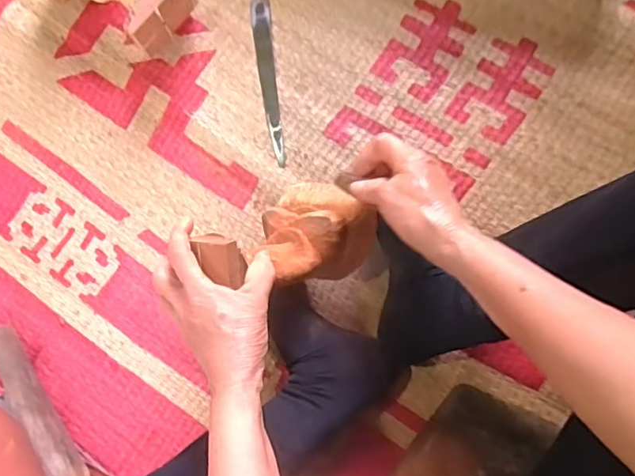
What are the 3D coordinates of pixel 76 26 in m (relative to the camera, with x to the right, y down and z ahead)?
(-0.288, -0.250, 0.656)

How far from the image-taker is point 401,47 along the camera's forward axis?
2.042ft

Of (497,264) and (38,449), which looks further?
(38,449)

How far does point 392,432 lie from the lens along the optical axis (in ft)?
1.98

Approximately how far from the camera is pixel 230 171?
0.64m

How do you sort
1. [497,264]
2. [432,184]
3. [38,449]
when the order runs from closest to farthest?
1. [497,264]
2. [432,184]
3. [38,449]

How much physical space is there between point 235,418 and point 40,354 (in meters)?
0.36

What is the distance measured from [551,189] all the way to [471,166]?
0.274 feet

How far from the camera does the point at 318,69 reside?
636 mm

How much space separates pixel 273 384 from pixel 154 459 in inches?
6.64

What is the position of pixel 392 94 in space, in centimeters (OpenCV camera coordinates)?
(7.9, -15.5, 62.4)

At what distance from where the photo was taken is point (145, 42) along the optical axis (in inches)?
23.79

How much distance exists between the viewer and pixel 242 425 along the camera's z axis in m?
0.40

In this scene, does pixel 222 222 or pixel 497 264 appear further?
pixel 222 222

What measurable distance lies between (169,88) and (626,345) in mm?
523

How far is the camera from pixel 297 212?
22.32 inches

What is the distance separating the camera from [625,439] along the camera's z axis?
34.0 centimetres

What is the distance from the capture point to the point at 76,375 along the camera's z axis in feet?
2.09

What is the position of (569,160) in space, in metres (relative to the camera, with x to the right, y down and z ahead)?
(0.257, -0.078, 0.601)

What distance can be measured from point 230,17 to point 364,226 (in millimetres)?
298

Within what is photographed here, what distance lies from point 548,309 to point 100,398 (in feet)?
1.66

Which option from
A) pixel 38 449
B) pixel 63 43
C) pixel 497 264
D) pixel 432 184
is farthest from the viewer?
pixel 63 43
